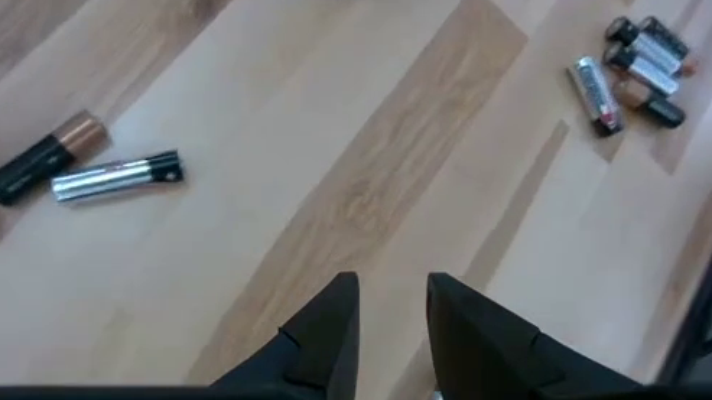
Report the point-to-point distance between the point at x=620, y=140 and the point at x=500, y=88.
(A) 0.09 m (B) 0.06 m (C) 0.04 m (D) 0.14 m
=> (A) 0.09 m
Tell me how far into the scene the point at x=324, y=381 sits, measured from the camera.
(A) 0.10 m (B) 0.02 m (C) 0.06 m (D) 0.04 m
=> (C) 0.06 m
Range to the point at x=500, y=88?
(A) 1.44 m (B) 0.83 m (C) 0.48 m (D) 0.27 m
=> (D) 0.27 m
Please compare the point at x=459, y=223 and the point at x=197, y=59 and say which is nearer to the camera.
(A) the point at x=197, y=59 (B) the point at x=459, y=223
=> (A) the point at x=197, y=59
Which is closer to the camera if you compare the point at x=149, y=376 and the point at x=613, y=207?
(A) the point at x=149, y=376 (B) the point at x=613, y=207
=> (A) the point at x=149, y=376
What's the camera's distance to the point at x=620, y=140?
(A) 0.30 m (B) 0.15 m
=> (A) 0.30 m
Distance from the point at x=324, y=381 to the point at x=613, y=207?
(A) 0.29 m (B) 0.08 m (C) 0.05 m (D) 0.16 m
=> (A) 0.29 m
